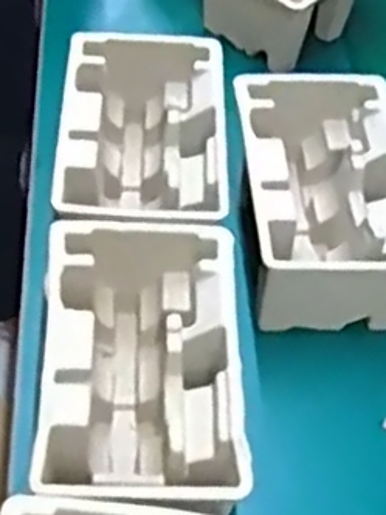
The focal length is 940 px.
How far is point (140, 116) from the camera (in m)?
0.808
